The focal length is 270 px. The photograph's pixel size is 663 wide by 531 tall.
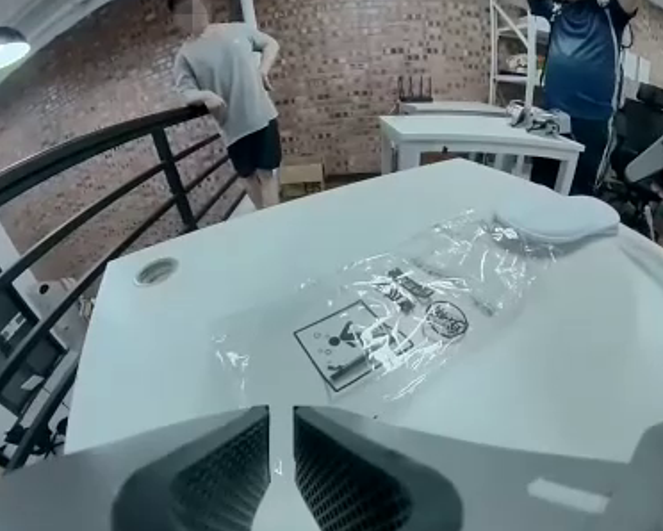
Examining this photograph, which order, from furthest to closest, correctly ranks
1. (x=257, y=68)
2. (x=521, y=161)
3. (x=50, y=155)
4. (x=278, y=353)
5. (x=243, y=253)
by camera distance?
(x=521, y=161)
(x=257, y=68)
(x=50, y=155)
(x=243, y=253)
(x=278, y=353)

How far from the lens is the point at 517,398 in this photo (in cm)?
17.9

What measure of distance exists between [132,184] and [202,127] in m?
1.972

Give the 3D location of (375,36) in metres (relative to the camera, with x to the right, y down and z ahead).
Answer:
(0.455, -1.986, 1.982)

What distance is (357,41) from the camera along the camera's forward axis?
2.010m

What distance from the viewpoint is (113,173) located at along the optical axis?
254.2cm

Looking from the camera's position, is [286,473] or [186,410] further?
[186,410]

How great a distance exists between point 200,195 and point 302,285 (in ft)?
10.087

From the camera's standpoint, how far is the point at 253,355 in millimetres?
219

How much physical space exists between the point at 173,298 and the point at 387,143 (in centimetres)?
126.2

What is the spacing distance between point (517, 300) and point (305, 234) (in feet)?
0.894

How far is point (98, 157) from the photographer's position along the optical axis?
2400 millimetres

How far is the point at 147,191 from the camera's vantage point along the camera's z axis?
8.960 feet

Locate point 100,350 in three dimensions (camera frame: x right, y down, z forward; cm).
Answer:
(-24.2, 9.1, 21.3)

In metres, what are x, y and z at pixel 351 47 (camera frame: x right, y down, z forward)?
(0.249, -1.915, 2.038)

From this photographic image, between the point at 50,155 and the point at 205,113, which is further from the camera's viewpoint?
the point at 205,113

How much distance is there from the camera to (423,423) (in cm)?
16.9

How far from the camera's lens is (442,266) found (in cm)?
30.8

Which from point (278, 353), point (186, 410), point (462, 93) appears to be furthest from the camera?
point (462, 93)

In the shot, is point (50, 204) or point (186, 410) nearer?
point (186, 410)

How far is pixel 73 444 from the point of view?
0.131 m

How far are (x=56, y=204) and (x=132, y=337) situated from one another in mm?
4587

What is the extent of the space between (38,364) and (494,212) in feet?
11.663
